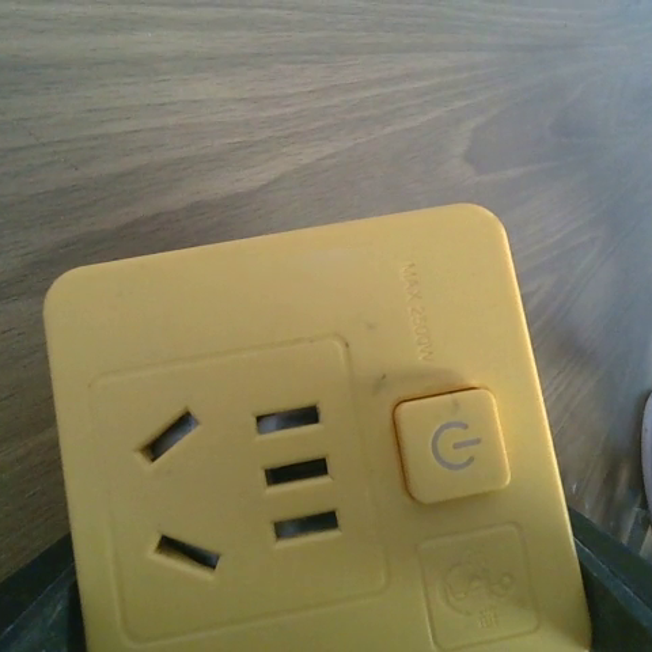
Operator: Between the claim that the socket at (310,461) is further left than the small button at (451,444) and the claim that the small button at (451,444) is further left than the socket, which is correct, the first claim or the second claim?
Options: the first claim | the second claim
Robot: the first claim
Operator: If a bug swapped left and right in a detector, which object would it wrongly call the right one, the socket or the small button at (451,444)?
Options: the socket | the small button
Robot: the socket
